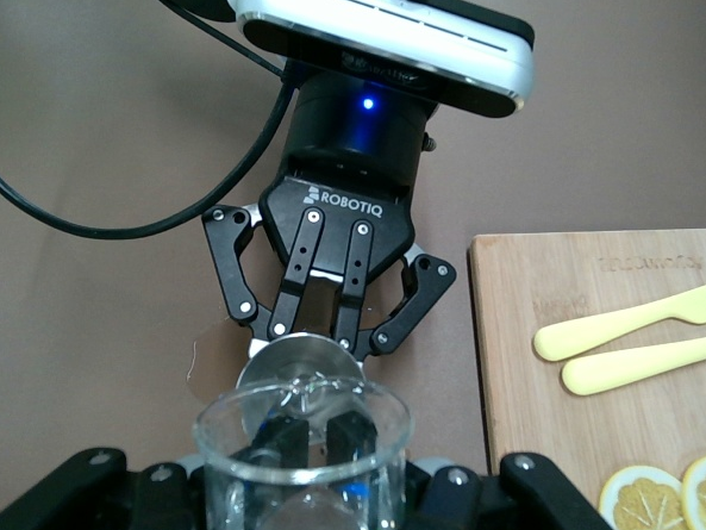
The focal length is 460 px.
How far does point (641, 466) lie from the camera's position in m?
0.262

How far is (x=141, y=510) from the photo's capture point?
92 millimetres

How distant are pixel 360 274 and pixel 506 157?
9.22 inches

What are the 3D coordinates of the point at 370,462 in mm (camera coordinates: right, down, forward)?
(4, 48, 111)

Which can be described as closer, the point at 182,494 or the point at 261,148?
the point at 182,494

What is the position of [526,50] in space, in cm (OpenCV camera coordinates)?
(6.3, -7.8, 16.6)

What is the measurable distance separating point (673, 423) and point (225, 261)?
27.4 cm

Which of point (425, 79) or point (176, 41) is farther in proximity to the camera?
point (176, 41)

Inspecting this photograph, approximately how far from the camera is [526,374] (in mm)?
288

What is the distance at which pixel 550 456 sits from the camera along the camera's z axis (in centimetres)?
26.9

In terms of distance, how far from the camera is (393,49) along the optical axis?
16.0 centimetres

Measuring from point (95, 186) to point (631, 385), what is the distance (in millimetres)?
427

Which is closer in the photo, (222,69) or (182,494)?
(182,494)

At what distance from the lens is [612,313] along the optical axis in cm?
29.4

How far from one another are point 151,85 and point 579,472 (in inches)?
18.09

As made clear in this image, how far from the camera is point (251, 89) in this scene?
417 millimetres

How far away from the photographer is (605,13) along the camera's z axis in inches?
16.77

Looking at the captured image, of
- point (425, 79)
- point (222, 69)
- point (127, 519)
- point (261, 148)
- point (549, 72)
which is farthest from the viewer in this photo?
point (222, 69)

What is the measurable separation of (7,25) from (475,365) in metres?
0.559

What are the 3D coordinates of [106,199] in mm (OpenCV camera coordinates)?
(-205, -55, 382)

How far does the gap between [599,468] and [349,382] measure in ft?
0.660

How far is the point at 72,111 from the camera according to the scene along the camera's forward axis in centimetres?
42.1

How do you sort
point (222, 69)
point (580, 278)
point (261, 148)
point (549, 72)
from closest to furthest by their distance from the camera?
point (261, 148) < point (580, 278) < point (549, 72) < point (222, 69)
